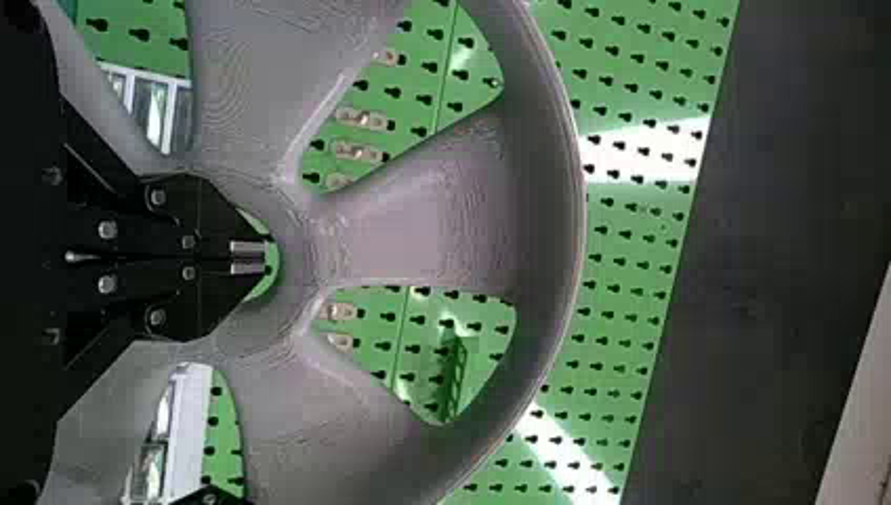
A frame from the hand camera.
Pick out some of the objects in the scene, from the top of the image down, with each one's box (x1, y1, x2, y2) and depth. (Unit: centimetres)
1. small metal bracket: [372, 46, 401, 67]; 68.2 cm
2. small metal bracket: [334, 107, 391, 133]; 68.5 cm
3. small metal bracket: [334, 141, 385, 164]; 68.7 cm
4. small metal bracket: [326, 173, 355, 189]; 69.0 cm
5. small metal bracket: [319, 303, 359, 322]; 71.9 cm
6. small metal bracket: [324, 332, 355, 354]; 72.9 cm

